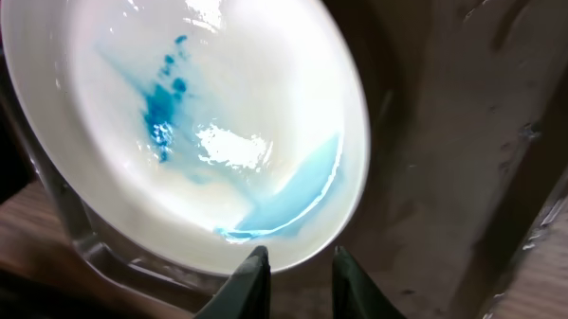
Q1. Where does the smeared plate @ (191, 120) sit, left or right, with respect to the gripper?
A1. I'd say left.

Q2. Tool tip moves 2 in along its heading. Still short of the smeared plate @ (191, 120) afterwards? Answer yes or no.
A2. Yes

